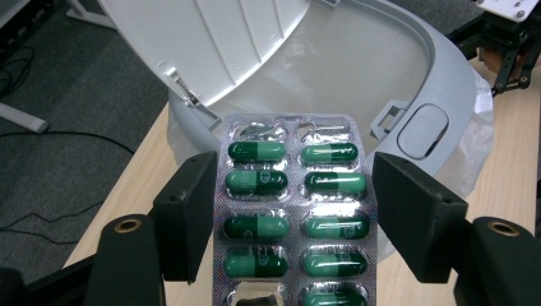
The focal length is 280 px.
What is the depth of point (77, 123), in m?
1.44
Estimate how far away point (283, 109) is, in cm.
28.9
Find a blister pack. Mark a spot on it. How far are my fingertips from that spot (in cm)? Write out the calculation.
Where the fingertips would meet: pixel (295, 168), depth ≈ 11.2 cm
Blister pack: pixel (295, 207), depth ≈ 8.1 cm
Ahead = object depth - fingertip depth = 8.1 - 11.2 = -3.1 cm
Right of the fingertips ≈ -0.3 cm
Down from the fingertips ≈ 0.9 cm
Distance = √(ahead² + right² + down²) = √((-3.1)² + (-0.3)² + 0.9²) = 3.2 cm
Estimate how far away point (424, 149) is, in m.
0.17
